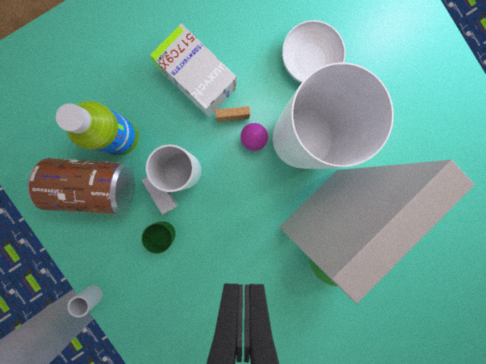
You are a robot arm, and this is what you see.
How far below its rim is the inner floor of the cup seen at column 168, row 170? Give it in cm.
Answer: 7.8
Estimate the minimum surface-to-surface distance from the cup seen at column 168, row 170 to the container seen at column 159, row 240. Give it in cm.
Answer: 5.4
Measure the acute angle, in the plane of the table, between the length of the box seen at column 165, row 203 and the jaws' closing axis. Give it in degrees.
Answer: 59
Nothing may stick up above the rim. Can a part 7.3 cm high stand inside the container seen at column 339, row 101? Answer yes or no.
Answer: Yes
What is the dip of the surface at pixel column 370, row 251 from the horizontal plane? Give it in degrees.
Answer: 0
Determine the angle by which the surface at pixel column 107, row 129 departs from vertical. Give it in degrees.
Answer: 35
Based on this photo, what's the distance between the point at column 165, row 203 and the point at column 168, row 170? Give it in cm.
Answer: 5.2
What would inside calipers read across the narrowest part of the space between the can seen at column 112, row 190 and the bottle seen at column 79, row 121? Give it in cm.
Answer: 1.3
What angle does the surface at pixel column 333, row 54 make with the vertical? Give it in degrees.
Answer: 57
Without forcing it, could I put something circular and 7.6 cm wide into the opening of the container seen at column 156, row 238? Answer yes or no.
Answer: No
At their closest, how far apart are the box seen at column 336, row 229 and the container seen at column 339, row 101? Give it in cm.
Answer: 2.3
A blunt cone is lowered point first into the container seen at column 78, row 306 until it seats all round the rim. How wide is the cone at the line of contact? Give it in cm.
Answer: 2.5
